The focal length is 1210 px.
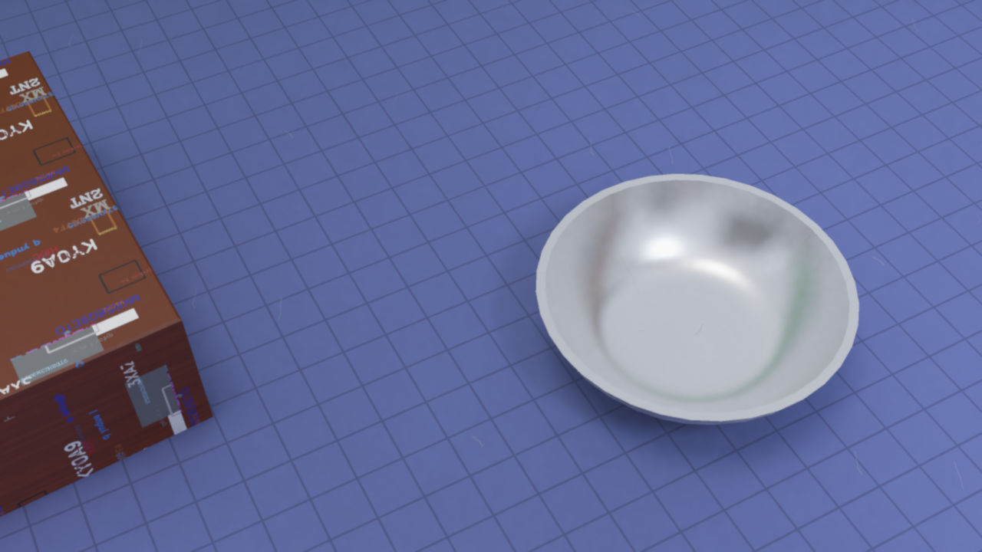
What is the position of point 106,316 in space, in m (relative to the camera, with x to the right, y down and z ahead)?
(-0.114, 0.012, 0.358)

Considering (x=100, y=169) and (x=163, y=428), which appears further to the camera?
(x=100, y=169)

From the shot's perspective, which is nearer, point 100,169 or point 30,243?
point 30,243

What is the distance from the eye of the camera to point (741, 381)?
0.402m

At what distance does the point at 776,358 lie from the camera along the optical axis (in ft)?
1.329

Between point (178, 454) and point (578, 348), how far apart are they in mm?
134

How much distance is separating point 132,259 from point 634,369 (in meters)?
0.166

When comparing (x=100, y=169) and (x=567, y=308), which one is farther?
(x=100, y=169)

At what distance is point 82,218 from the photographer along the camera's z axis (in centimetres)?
38.4

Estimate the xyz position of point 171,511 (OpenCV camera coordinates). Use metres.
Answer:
(-0.099, 0.073, 0.376)

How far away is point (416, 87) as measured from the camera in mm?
505

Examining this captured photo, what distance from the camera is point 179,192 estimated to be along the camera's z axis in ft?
1.527

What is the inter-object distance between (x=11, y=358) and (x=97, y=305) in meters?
0.028

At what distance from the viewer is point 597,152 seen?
479 mm

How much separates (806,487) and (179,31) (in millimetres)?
329

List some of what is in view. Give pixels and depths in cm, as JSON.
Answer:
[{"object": "bowl", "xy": [696, 298], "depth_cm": 42.5}]

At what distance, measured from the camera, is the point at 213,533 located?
1.215ft

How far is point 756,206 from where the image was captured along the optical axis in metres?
0.425
